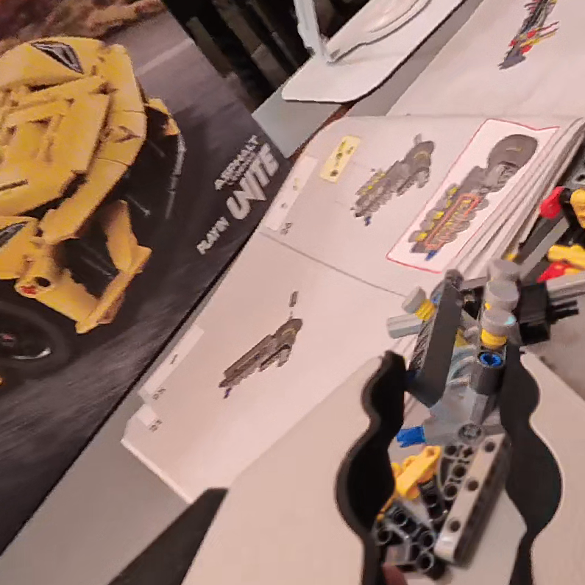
sensor-to-pixel x=304, y=84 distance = 63.3 cm
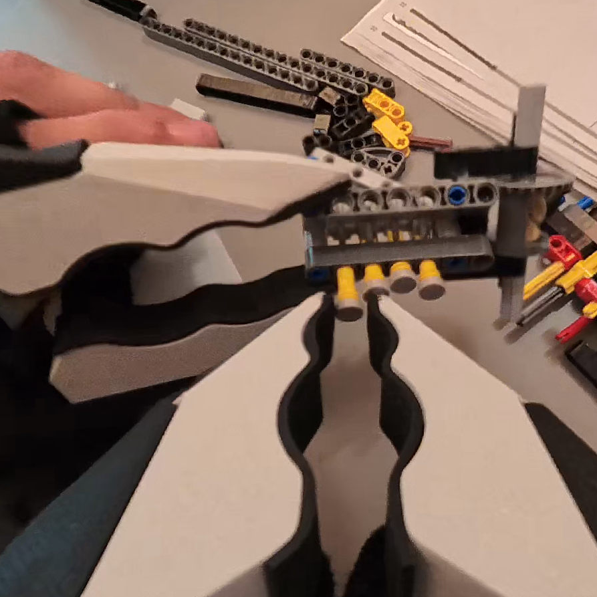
sensor-to-pixel x=575, y=35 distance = 26.5 cm
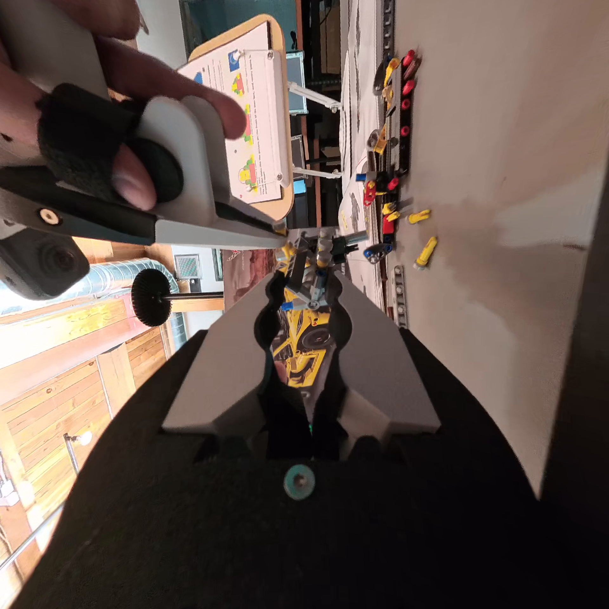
sensor-to-pixel x=114, y=28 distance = 10.1 cm
